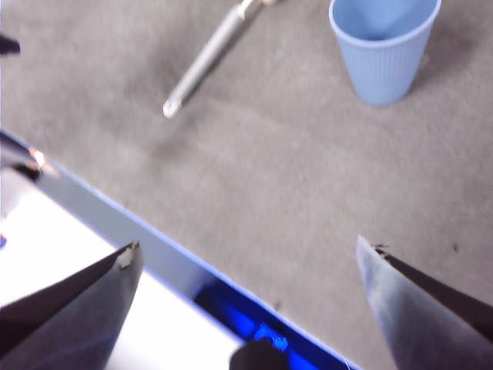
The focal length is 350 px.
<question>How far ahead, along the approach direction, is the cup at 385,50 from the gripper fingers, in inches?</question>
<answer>7 in</answer>
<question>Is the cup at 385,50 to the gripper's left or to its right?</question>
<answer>right</answer>
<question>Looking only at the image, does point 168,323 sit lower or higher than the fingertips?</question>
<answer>lower</answer>
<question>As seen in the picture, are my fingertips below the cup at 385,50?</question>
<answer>yes</answer>
